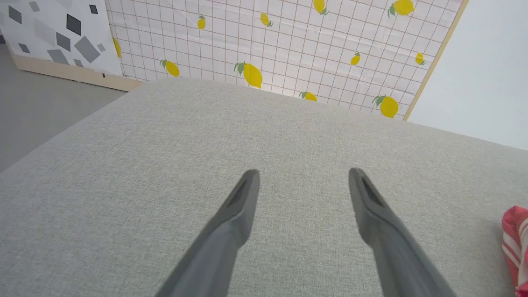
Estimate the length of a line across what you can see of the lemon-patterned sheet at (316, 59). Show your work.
Real size ≈ 123.5 cm
Endpoints: (121, 59), (433, 59)
Size in pixels = 433 - 121 = 312 px
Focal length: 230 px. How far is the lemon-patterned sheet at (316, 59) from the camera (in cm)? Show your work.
Distance from the camera = focal length × real size / size in pixels = 230 × 123.5 / 312 = 91.0 cm
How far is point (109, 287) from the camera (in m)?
0.154
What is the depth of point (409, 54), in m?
0.830
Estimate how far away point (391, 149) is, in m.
0.344
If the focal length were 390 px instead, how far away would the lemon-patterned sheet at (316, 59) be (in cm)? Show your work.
Distance from the camera = focal length × real size / size in pixels = 390 × 123.5 / 312 = 154.4 cm
